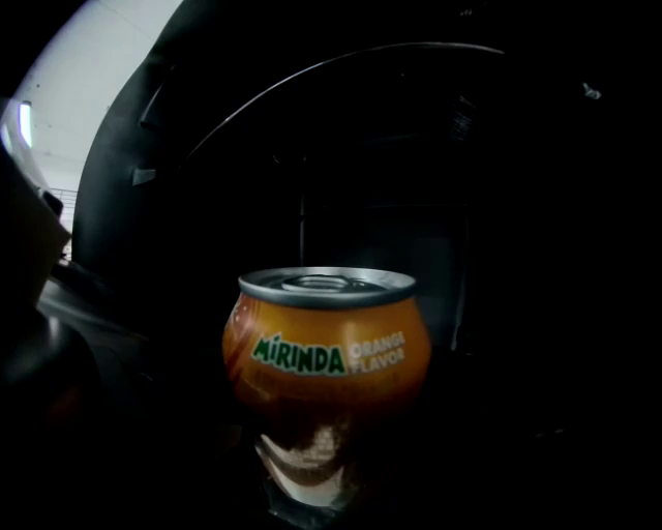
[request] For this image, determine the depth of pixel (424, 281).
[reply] It's about 21.6 cm away.
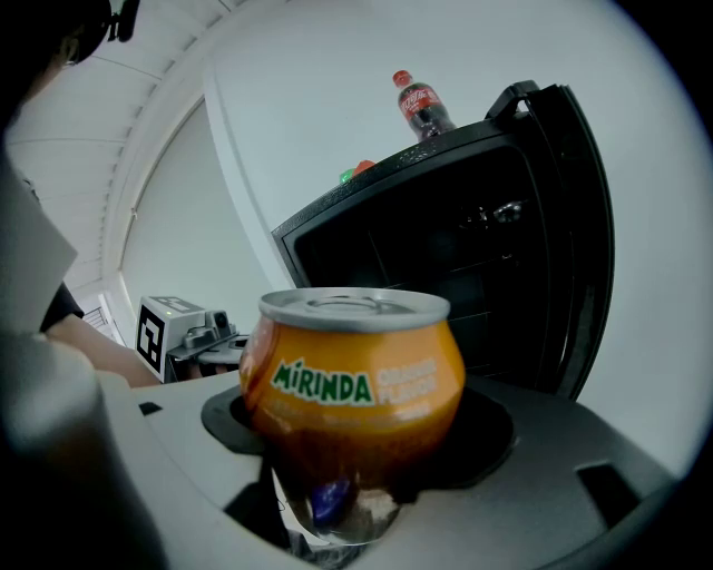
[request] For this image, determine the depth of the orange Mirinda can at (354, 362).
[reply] It's about 5.6 cm away.
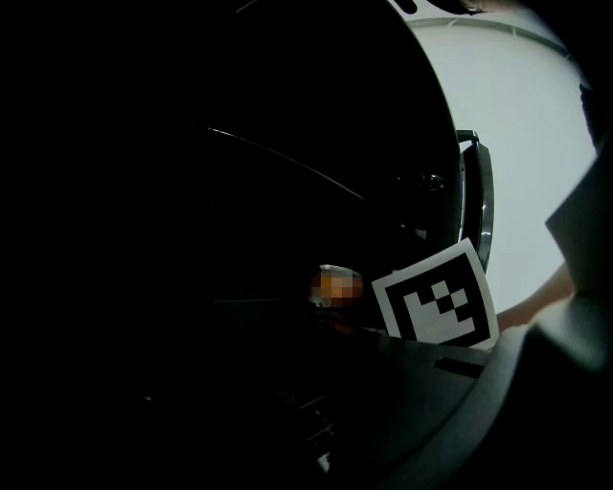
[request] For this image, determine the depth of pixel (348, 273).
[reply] It's about 15.4 cm away.
